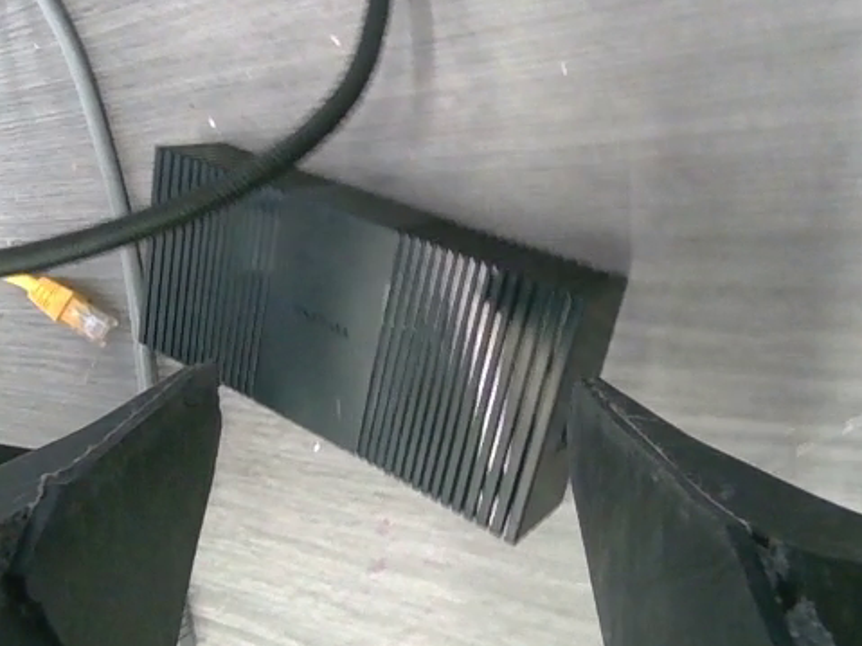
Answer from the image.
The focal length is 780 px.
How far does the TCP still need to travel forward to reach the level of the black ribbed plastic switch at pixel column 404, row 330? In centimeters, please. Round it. 4
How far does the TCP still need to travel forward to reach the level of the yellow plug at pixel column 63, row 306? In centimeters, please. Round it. 11
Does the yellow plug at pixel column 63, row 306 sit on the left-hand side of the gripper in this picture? yes
